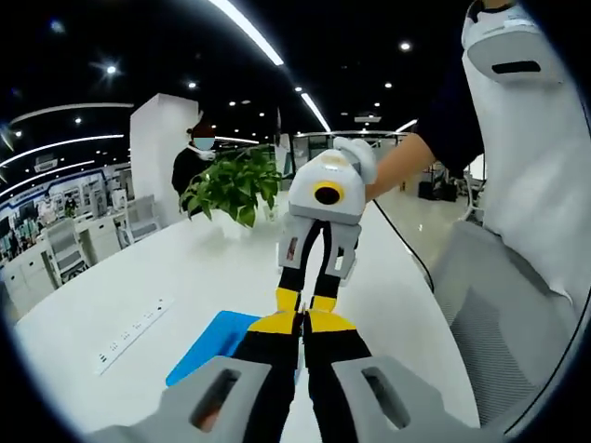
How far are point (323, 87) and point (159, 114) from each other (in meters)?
3.285

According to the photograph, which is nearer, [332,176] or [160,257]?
[332,176]

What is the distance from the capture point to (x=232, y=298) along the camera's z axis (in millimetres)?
392

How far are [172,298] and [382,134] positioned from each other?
21.289ft

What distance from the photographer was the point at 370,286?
0.397 meters

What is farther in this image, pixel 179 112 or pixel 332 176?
pixel 179 112

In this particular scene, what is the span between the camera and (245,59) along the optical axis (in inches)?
87.49

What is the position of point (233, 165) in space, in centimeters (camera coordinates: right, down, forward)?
(-23.4, -21.1, 69.0)

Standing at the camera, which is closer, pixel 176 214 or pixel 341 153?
pixel 341 153

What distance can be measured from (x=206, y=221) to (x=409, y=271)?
99.8 cm

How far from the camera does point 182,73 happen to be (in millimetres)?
2067

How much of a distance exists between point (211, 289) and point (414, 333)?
0.437 m

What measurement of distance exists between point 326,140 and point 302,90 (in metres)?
2.142

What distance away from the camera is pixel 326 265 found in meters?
0.183

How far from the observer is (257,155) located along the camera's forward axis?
708mm

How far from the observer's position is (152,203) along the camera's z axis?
6.805ft

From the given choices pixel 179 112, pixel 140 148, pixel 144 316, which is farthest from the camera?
pixel 179 112

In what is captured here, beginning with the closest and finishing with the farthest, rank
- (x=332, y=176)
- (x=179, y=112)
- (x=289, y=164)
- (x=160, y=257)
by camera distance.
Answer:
1. (x=332, y=176)
2. (x=160, y=257)
3. (x=289, y=164)
4. (x=179, y=112)

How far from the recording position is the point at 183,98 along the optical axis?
2.619 m

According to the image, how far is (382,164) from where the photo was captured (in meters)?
0.274

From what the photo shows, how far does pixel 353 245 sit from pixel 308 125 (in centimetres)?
589.8

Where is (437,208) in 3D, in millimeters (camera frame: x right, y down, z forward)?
(3534, -339, 3942)

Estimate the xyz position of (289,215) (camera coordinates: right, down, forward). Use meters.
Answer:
(-0.006, -0.007, 0.215)
